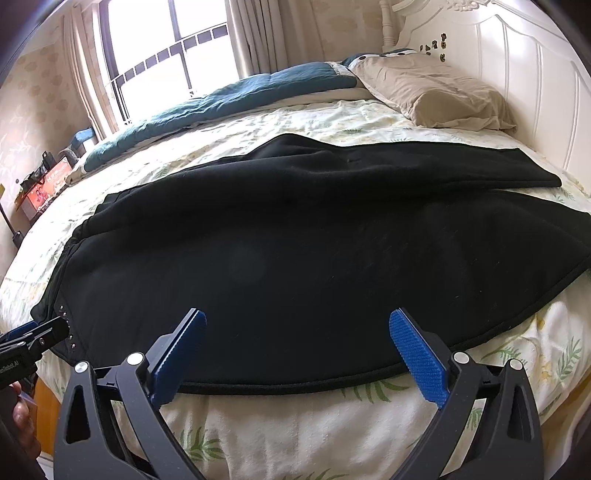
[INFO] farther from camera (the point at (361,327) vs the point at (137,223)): the point at (137,223)
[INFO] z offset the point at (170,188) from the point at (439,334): 103mm
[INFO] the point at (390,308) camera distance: 130mm
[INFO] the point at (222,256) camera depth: 181mm
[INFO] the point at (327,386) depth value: 108mm
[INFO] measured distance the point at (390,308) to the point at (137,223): 276mm
